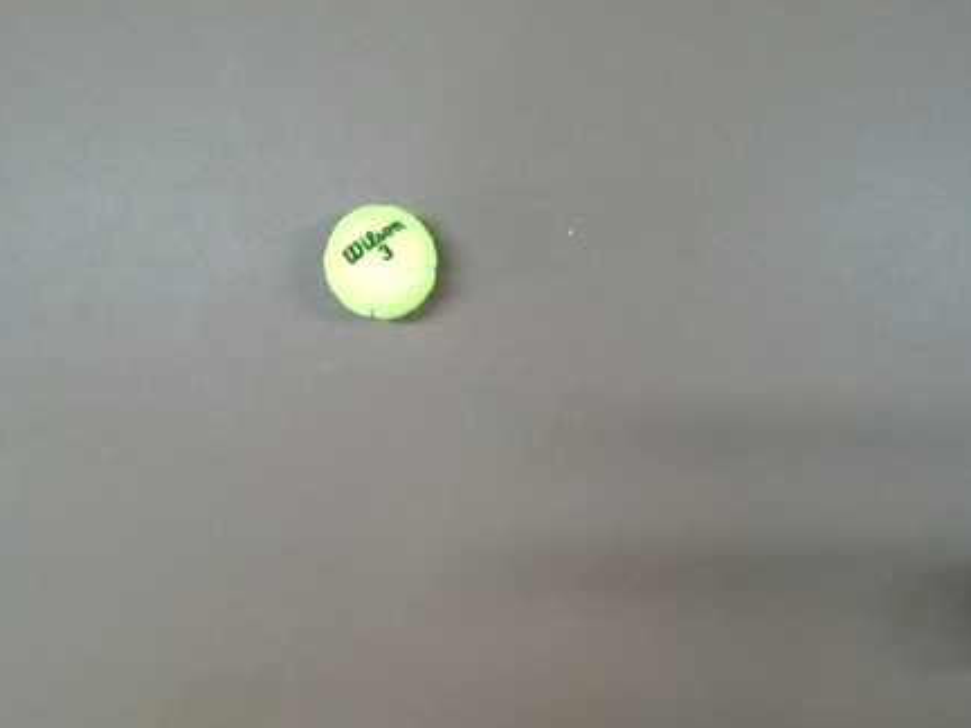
**Question:** What's the ball @ (378, 264)'s width (millimetres)?
**Answer:** Approx. 68 millimetres

